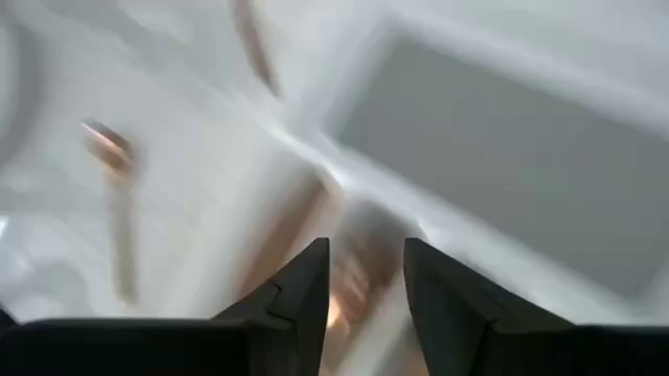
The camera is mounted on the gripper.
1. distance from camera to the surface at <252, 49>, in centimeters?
Somewhere near 26.5 cm.
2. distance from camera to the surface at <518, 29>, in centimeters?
About 19.3 cm.
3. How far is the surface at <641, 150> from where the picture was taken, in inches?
Estimated at 6.9 in.
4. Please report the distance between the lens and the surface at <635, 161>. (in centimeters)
17.5 cm.
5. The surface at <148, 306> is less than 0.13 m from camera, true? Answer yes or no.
No.
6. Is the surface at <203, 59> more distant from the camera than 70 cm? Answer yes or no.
No.
